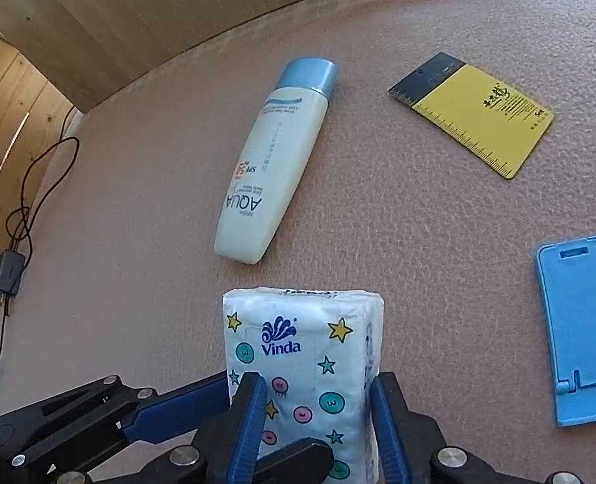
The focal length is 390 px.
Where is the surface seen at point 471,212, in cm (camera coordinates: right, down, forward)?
(8.2, -1.5, 17.1)

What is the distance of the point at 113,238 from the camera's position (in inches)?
13.49

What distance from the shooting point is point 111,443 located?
0.123 meters

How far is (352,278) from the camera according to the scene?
0.192 meters

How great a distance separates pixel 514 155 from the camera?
0.550ft

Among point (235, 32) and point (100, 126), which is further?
point (100, 126)

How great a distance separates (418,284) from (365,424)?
3.19 inches

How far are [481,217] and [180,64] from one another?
40.8cm

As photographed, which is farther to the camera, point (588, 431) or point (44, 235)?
point (44, 235)

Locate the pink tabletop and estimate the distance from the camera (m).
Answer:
(440, 225), 0.177 m

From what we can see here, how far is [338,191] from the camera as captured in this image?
217 mm

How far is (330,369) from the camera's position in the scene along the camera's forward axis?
10.9 centimetres

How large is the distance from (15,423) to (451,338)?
195 millimetres

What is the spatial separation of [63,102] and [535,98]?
77.4 cm

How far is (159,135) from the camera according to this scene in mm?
370

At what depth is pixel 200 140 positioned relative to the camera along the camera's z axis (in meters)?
0.321

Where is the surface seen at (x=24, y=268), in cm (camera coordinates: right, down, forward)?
(-42.1, 2.8, 48.4)

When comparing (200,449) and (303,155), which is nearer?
(200,449)
